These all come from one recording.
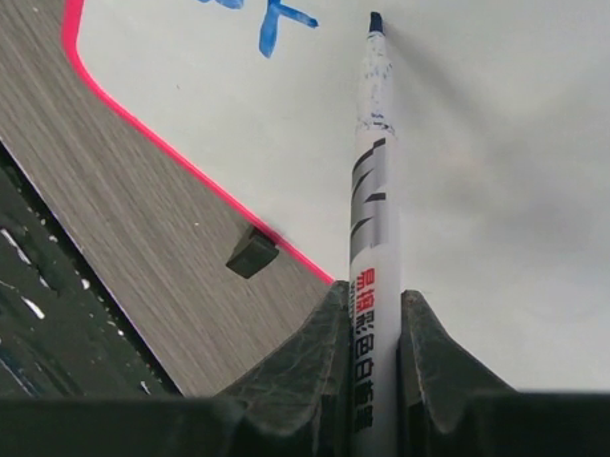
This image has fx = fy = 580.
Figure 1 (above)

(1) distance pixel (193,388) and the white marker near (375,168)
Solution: 243 millimeters
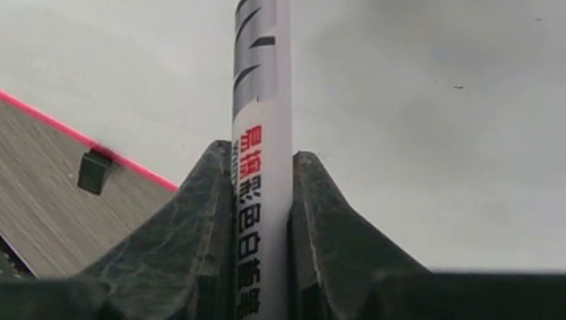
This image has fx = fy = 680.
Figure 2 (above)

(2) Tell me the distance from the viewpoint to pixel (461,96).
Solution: 199 millimeters
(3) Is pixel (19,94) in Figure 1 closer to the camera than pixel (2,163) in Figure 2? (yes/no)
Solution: yes
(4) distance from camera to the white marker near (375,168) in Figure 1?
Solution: 119 millimeters
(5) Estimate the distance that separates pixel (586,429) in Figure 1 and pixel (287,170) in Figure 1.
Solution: 195 millimeters
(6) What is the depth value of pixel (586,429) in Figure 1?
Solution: 32 millimeters
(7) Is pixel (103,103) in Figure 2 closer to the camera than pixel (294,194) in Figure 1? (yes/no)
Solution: no
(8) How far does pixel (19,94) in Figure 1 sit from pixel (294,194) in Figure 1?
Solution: 138 millimeters
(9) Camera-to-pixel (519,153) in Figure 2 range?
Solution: 212 millimeters
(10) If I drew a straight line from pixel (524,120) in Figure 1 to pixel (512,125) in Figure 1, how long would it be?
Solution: 4 millimeters
